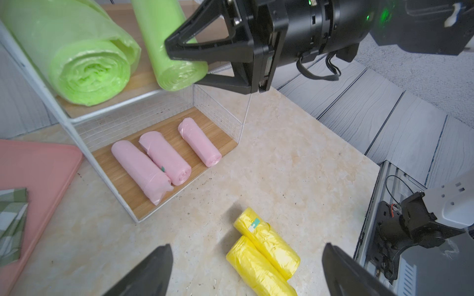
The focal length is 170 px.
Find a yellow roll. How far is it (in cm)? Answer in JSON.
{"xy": [284, 258], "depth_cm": 30.4}
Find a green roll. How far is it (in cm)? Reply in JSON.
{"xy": [83, 51], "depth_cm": 11.7}
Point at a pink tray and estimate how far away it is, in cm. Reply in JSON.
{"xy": [53, 162], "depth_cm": 33.2}
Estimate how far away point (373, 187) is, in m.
0.542
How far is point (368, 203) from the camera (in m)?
0.498
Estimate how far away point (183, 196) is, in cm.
36.5
